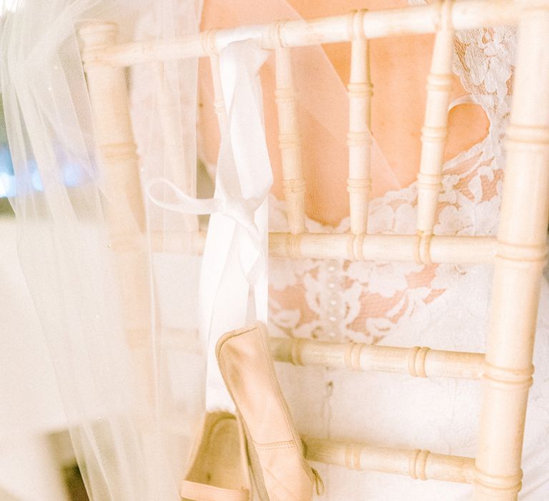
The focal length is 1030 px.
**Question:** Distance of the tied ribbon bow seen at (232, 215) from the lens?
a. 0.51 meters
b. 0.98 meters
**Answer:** b.

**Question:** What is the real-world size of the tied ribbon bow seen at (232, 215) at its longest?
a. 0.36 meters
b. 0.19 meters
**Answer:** a.

